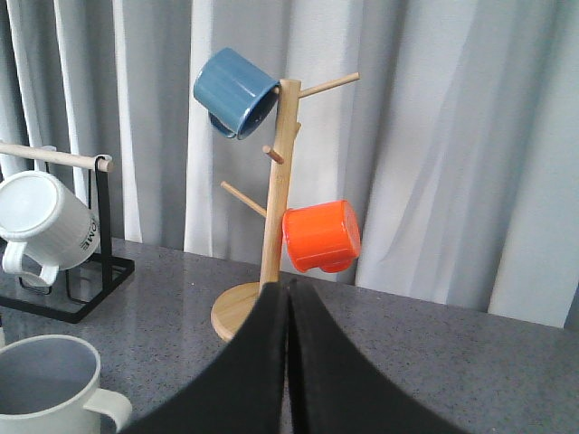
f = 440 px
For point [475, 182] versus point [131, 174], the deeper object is point [131, 174].
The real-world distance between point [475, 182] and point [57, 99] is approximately 0.61 m.
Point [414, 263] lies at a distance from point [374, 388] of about 0.57 m.
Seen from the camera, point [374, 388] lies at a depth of 0.07 m.
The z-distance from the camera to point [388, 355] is 0.51 m.
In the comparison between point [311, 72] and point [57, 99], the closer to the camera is point [311, 72].
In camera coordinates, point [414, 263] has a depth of 0.61 m.
